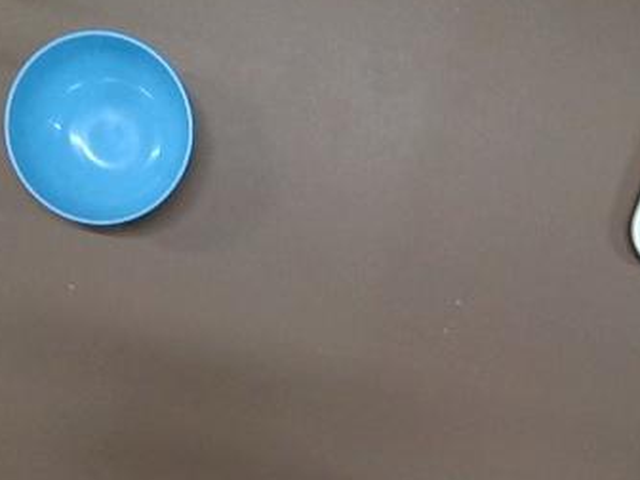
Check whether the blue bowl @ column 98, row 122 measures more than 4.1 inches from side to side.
Yep
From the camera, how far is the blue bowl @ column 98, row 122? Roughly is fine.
22 inches
